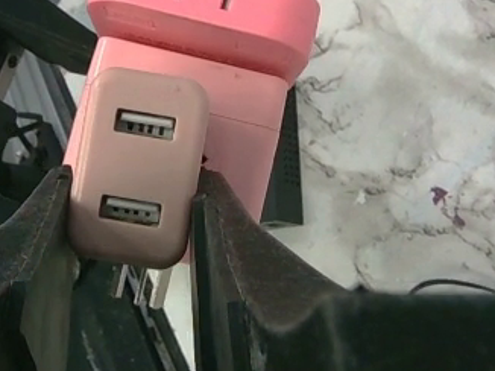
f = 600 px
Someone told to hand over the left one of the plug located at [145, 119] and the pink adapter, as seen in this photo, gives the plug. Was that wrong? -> No
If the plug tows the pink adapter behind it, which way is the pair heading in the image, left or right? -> Left
